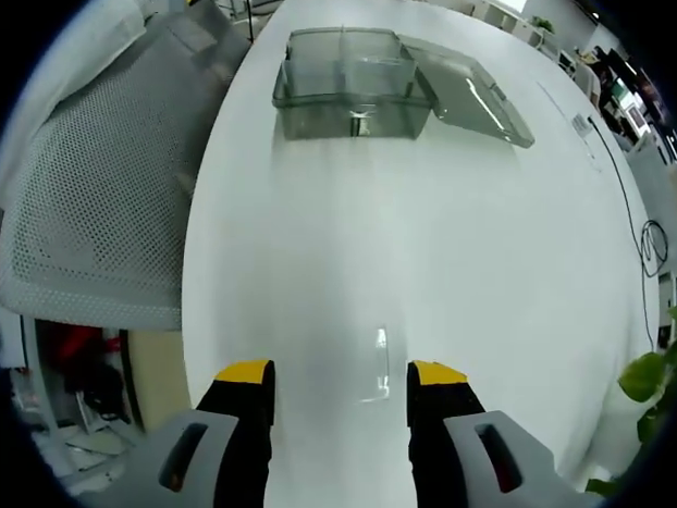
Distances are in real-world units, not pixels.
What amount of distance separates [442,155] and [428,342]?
5.87 inches

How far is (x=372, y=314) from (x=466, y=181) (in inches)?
5.19

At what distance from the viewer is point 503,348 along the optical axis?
0.417 ft

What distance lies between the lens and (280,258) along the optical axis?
0.481 ft

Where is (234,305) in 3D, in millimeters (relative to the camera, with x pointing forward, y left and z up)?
(138, 69, -33)

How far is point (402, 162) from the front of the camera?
0.544 feet

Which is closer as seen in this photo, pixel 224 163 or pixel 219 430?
pixel 219 430

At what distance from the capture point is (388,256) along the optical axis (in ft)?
0.480

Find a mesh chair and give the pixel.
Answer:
(89, 190)

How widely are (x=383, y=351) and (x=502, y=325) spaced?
9.3cm

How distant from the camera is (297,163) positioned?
6.53 inches

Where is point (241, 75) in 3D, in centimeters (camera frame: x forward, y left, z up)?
(20.9, 12.5, 23.0)

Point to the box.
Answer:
[352,91]

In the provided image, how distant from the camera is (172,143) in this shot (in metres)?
0.160

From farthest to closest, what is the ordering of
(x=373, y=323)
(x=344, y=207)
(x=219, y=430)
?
(x=344, y=207) → (x=373, y=323) → (x=219, y=430)

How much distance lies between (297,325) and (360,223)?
0.078m

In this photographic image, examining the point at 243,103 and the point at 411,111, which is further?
the point at 243,103

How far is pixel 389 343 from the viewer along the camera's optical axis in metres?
0.132

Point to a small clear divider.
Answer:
[382,363]

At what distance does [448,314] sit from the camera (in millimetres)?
135
